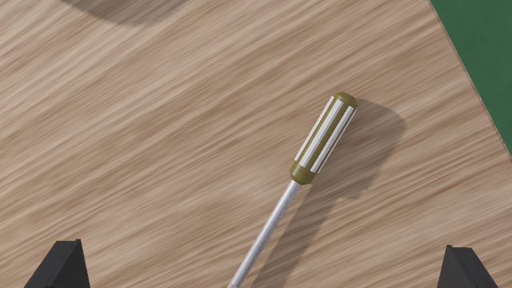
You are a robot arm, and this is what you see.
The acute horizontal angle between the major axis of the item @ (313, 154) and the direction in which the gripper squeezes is 61°.
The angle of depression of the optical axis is 79°.
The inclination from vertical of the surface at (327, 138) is 82°.
